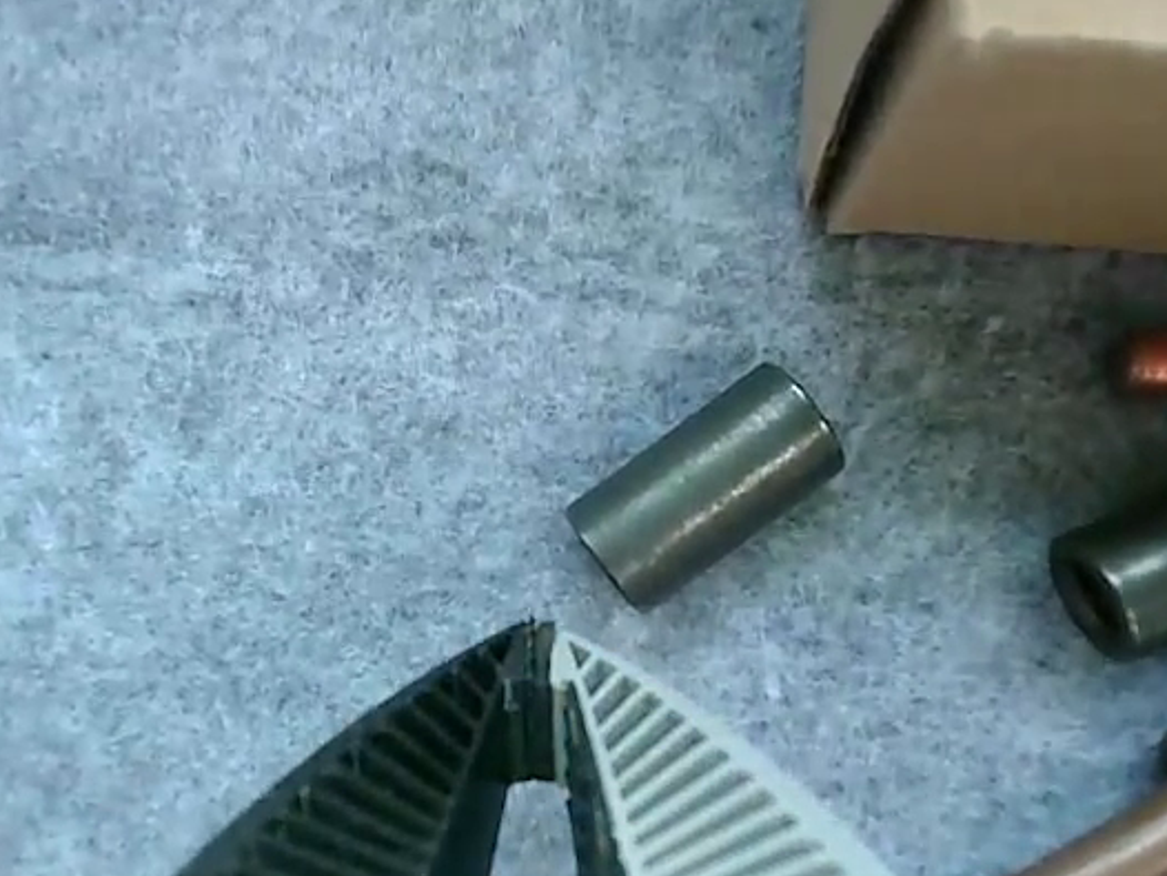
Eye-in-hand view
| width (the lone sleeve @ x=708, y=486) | 1.7 cm |
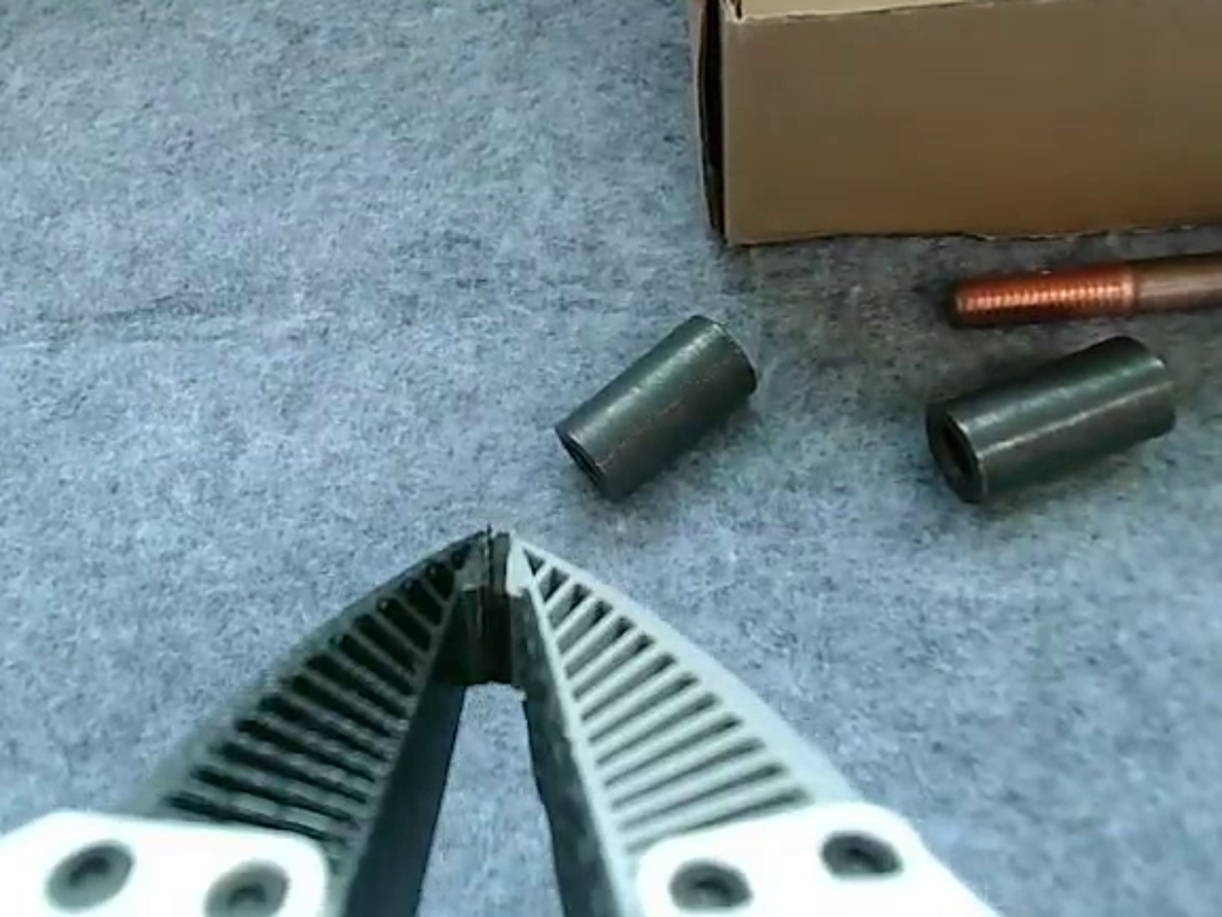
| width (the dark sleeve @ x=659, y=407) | 1.7 cm |
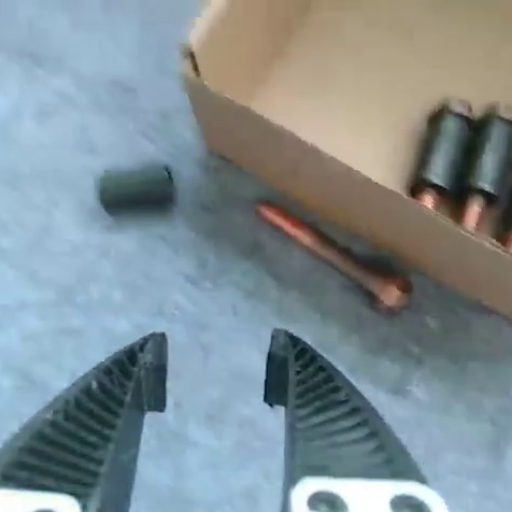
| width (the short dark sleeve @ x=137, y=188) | 2.2 cm |
